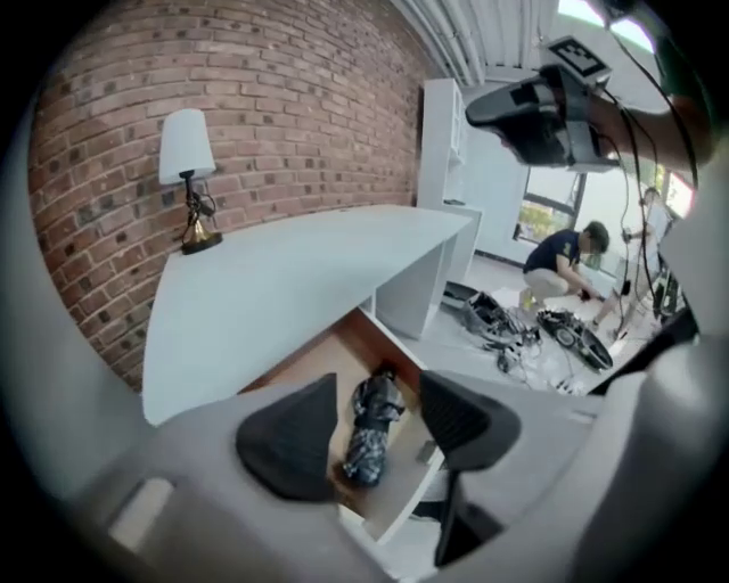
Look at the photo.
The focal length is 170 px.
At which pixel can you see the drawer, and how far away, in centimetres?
(313, 364), 34.6 cm
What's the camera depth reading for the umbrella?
Roughly 26.5 cm
